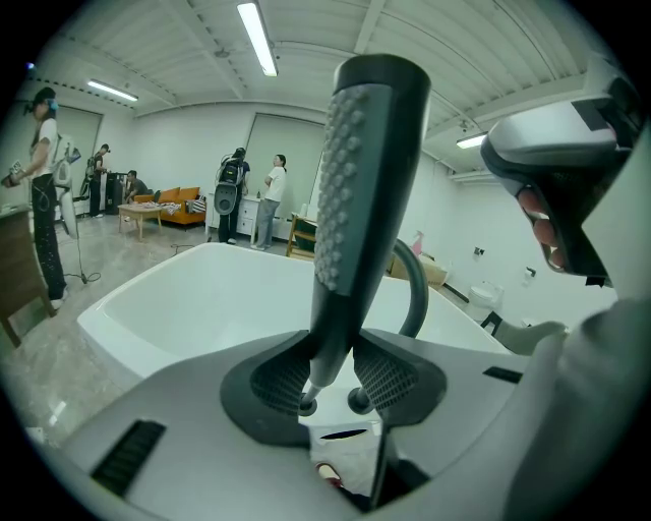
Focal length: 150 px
### Estimate depth: the spot at pixel (304, 161).
2.72m

### Estimate depth: the spot at pixel (317, 173).
2.79m

### Estimate depth: the spot at pixel (458, 280).
2.77m

### Estimate depth: the spot at pixel (442, 195).
3.02m

### Estimate depth: the spot at pixel (417, 205).
3.06m

### Estimate depth: the spot at pixel (455, 158).
2.36m

### Say the depth of the spot at pixel (224, 133).
2.22m

